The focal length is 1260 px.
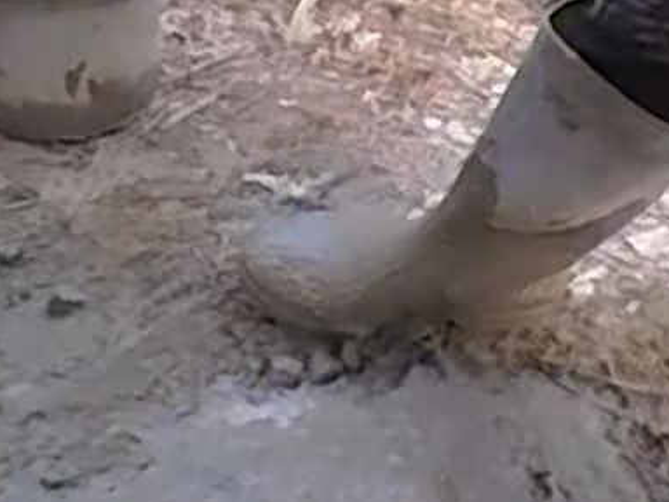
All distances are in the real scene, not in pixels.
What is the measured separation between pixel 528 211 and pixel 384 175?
1.286 ft

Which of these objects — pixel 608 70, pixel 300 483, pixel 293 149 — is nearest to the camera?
pixel 608 70

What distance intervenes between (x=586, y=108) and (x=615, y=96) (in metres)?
0.03

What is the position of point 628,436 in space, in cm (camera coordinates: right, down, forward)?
(22.6, 14.3, 97.1)

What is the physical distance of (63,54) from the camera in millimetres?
1327

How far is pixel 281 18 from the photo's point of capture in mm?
1660

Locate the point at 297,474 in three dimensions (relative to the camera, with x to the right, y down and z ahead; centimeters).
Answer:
(-2.8, 16.9, 96.6)

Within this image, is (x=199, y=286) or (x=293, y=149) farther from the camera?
(x=293, y=149)

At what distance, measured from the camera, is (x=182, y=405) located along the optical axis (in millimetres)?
1040

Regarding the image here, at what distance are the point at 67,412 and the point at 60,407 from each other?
0.45 inches

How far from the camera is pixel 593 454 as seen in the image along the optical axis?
96.2 cm

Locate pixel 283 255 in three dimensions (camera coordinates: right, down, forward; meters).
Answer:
(-0.043, 0.003, 1.055)

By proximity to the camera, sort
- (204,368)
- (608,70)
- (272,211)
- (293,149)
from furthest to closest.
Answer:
1. (293,149)
2. (272,211)
3. (204,368)
4. (608,70)

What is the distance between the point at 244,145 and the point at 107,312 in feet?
1.02

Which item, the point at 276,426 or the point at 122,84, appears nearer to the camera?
the point at 276,426

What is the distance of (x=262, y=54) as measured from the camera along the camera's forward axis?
5.172 ft

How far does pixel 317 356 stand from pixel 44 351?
0.790 ft

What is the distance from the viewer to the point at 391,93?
146.9 centimetres

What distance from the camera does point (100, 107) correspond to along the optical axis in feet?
4.49

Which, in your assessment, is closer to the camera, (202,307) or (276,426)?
(276,426)

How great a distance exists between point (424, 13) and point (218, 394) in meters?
0.78

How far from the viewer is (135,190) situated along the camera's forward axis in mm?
1330

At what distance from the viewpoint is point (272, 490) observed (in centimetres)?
95.2
